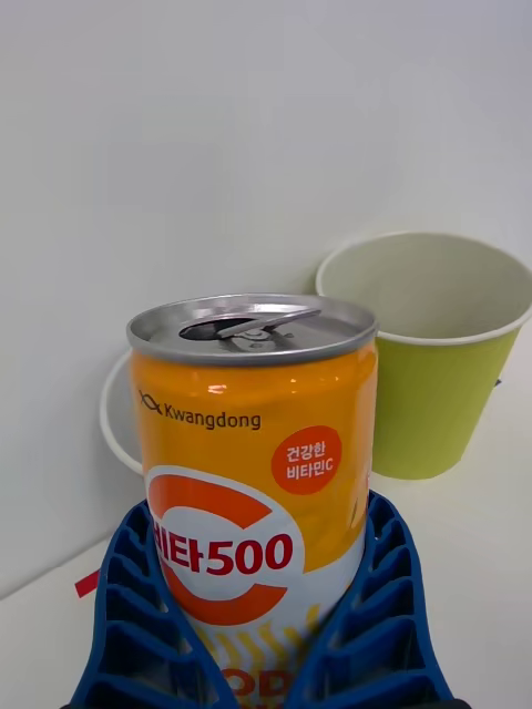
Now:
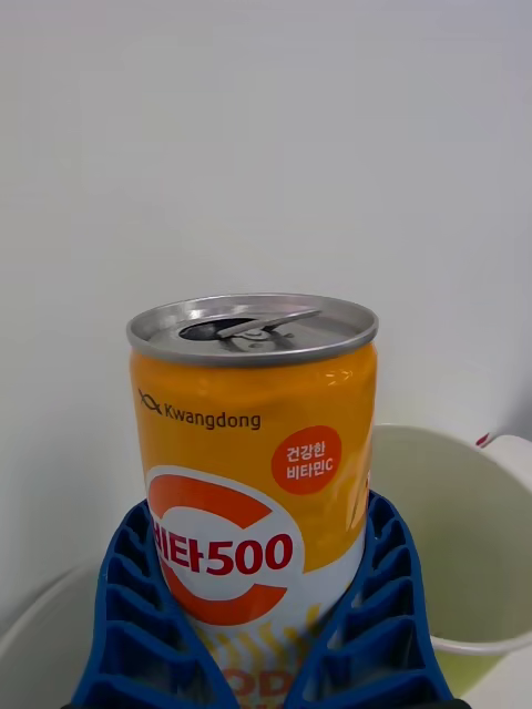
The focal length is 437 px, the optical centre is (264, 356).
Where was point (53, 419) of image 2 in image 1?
[135, 200]
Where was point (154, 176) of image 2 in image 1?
[175, 6]
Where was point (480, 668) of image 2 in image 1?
[459, 369]
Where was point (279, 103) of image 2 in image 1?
out of view
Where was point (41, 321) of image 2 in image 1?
[118, 123]
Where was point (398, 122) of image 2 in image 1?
out of view
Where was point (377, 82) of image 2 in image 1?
out of view
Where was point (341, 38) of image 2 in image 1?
out of view
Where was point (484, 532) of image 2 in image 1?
[487, 308]
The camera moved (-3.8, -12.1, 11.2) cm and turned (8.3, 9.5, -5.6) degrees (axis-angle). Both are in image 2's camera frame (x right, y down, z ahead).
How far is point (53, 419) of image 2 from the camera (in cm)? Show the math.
In image 1: (135, 200)
Lens distortion: small
Corrected for the turn = (135, 200) rotated by (-8.3, -9.5, 5.6) degrees = (73, 246)
Shift in y = 246 - 419 = -173 px
Pixels from centre = 246 - 356 = -110 px
Depth = (focal length × move down - pixels from centre × move ahead) / shift = (437 × (-12.1) - (-110) × 11.2) / (-173) = (-5287.7 - (-1232)) / (-173) = -4055.7 / (-173) = 23.4 cm
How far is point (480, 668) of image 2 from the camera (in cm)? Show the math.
In image 1: (459, 369)
Lens distortion: small
Corrected for the turn = (459, 369) rotated by (-8.3, -9.5, 5.6) degrees = (375, 445)
Shift in y = 445 - 668 = -223 px
Pixels from centre = 445 - 356 = 89 px
Depth = (focal length × move down - pixels from centre × move ahead) / shift = (437 × (-12.1) - 89 × 11.2) / (-223) = (-5287.7 - 996.8) / (-223) = -6284.5 / (-223) = 28.2 cm
